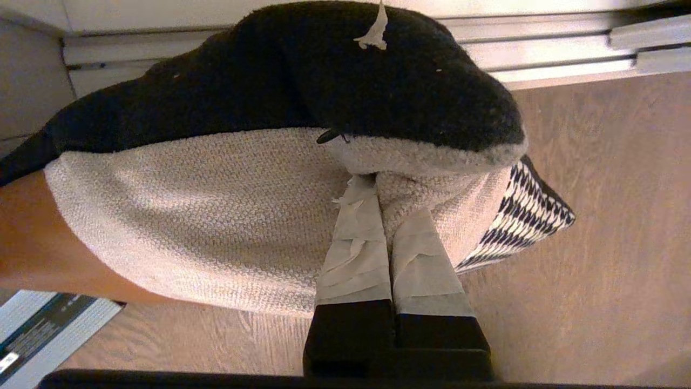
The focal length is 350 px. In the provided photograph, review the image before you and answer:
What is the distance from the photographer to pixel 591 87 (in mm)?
763

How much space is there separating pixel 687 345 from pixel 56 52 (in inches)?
63.96

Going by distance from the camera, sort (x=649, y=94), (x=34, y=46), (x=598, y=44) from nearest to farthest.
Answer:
(x=34, y=46), (x=598, y=44), (x=649, y=94)

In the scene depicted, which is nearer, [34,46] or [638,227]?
[34,46]

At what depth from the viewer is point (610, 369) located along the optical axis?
3.207 ft

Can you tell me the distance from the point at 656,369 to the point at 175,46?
1.463 metres

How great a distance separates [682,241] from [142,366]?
55.15 inches

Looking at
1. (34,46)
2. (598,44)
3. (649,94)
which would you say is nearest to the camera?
(34,46)

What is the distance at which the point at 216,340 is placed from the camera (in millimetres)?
599

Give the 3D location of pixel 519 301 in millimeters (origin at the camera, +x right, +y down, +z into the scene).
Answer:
(424, 245, 837)

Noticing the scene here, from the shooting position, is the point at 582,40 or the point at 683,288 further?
the point at 683,288

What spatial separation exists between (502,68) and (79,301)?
0.736 meters

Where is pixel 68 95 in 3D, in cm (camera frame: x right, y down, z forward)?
(-29.5, -11.1, 38.1)

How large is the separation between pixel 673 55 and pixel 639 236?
1.927 feet

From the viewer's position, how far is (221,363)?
60.9 centimetres

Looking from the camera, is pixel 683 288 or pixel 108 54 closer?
pixel 108 54

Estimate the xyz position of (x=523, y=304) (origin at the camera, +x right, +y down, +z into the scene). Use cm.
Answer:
(43.8, 25.6, 84.5)

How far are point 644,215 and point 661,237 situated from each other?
114 millimetres

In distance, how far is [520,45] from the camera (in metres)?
0.589

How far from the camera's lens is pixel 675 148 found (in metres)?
0.928

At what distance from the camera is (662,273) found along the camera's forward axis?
1.006m

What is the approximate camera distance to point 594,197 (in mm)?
859

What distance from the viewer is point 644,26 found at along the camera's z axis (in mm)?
553
